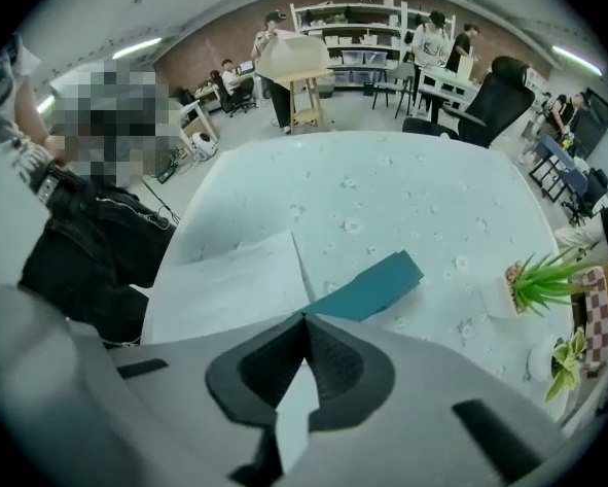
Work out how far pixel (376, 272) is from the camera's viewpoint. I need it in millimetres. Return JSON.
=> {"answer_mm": 120}
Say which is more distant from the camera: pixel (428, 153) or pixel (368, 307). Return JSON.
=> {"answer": "pixel (428, 153)"}
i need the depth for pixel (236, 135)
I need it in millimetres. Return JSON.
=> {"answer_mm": 2120}
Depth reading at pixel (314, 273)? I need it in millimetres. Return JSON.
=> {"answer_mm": 173}
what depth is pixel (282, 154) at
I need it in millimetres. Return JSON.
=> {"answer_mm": 283}
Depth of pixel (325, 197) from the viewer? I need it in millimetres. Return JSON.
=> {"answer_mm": 216}
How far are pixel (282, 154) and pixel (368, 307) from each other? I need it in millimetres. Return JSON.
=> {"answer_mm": 301}
